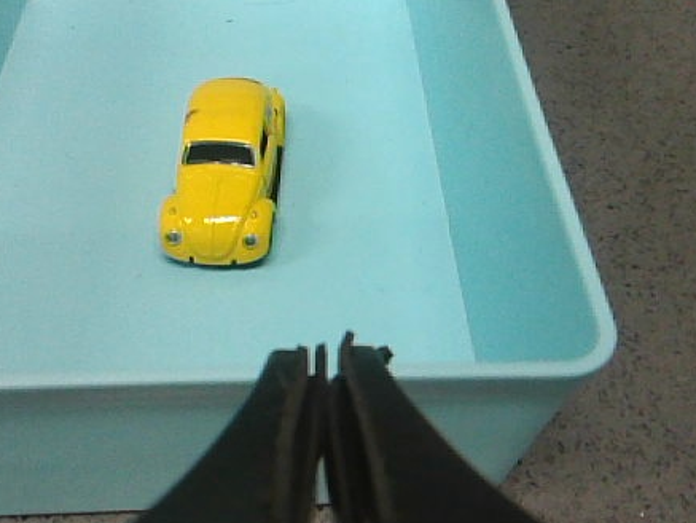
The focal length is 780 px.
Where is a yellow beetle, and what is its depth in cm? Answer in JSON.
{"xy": [218, 212], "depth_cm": 31.3}
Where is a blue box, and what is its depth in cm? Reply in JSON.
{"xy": [18, 361], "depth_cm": 29.7}
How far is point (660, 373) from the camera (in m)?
0.30
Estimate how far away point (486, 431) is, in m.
0.21
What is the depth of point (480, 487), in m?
0.08
